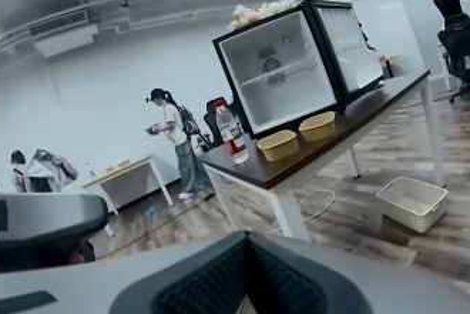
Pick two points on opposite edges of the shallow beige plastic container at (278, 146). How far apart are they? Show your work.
Actual size ≈ 10.8 cm
Edge pixels: (262, 151), (297, 138)
Size in pixels = √((297 - 262)² + (151 - 138)²) = 37 px
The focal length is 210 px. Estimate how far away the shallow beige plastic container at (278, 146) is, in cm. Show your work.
Distance from the camera = focal length × actual size / size in pixels = 210 × 10.8 / 37 = 61.3 cm
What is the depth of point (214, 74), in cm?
411.4
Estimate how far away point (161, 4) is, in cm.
359.0
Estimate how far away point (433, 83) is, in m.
3.38
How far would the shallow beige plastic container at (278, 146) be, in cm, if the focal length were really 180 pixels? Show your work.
Distance from the camera = focal length × actual size / size in pixels = 180 × 10.8 / 37 = 52.5 cm
